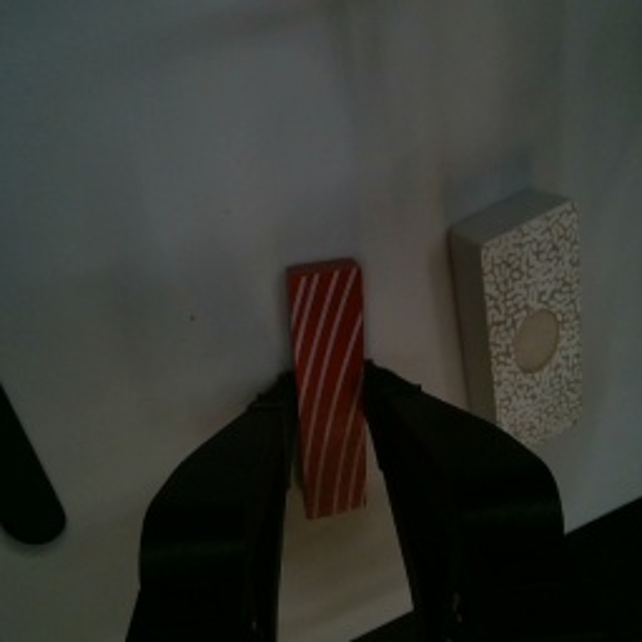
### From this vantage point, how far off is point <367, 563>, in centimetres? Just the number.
16.6

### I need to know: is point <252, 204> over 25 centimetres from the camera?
no

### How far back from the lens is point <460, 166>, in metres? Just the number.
0.128

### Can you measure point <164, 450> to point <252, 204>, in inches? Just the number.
2.9

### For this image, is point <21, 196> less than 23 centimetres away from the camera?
yes

